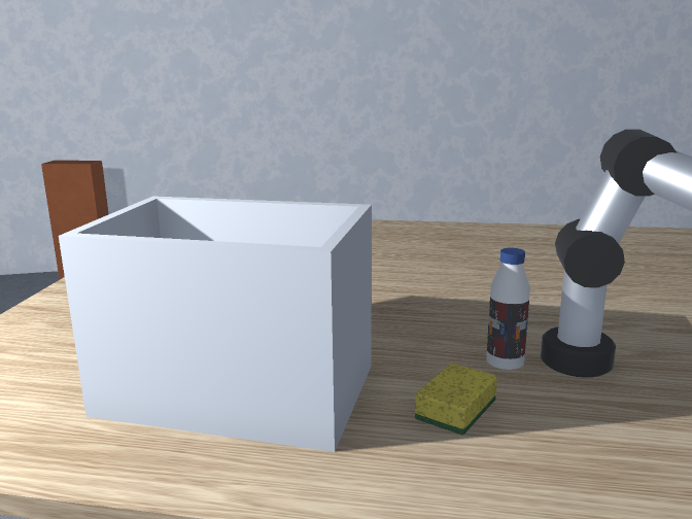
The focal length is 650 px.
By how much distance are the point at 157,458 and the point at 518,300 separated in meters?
0.469

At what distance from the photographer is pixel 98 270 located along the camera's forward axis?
0.677 m

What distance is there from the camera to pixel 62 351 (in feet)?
2.981

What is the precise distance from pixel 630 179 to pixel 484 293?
400mm

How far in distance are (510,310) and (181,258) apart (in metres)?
0.419

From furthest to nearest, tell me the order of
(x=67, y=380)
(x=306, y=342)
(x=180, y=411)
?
1. (x=67, y=380)
2. (x=180, y=411)
3. (x=306, y=342)

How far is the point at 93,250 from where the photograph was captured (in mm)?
671

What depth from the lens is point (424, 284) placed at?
1159 millimetres

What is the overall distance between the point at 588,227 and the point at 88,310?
23.31 inches

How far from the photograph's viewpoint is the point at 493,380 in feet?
2.490

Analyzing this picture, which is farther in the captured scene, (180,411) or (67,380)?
(67,380)

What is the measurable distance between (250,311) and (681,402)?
20.31 inches

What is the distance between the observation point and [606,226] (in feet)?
2.570

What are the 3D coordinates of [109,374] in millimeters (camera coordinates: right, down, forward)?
(-266, 129, 716)

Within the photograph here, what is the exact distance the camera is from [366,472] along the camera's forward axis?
0.645 meters

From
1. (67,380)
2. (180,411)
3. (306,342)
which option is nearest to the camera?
(306,342)

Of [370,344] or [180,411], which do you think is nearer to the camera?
[180,411]

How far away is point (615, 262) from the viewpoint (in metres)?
0.783

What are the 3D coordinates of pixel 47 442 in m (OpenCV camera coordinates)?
(-0.327, 0.200, 0.694)

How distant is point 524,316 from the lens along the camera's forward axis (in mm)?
834

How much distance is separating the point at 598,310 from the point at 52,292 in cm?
90.0

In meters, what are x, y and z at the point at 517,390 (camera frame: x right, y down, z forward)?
(0.209, 0.161, 0.798)
